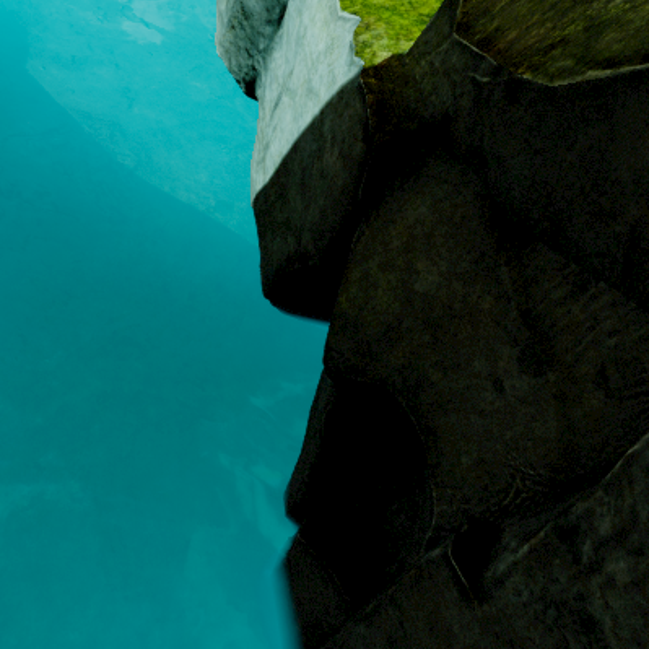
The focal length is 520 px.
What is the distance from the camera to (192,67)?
7.65 m

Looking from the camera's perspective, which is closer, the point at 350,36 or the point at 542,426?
the point at 542,426

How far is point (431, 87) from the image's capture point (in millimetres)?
2423

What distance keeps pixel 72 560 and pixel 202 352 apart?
2019 millimetres

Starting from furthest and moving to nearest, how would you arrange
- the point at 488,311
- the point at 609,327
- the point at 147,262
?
1. the point at 147,262
2. the point at 488,311
3. the point at 609,327

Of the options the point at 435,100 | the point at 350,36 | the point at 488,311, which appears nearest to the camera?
the point at 488,311

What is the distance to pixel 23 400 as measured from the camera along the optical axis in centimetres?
397

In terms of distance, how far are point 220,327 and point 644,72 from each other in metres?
4.06

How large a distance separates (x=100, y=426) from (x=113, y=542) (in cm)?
91

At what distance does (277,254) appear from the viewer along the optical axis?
4.00 m

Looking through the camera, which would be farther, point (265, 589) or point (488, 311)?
point (265, 589)

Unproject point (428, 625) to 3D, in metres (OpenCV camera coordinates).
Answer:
(0.34, 1.04, 1.92)

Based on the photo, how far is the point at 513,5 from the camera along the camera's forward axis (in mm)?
2119

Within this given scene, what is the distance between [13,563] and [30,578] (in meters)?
0.15

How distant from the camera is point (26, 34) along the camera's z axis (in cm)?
681

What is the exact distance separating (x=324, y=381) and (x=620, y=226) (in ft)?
6.61

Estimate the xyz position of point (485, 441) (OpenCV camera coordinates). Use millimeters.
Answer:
(546, 406, 1949)

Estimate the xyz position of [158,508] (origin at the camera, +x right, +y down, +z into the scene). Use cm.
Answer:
(-129, 140, 390)

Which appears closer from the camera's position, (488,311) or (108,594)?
(488,311)

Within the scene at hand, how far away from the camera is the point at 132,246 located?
5.27 meters

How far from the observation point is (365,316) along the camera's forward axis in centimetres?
253

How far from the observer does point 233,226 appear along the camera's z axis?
5.93 meters

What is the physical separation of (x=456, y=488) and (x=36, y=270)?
4.30 meters
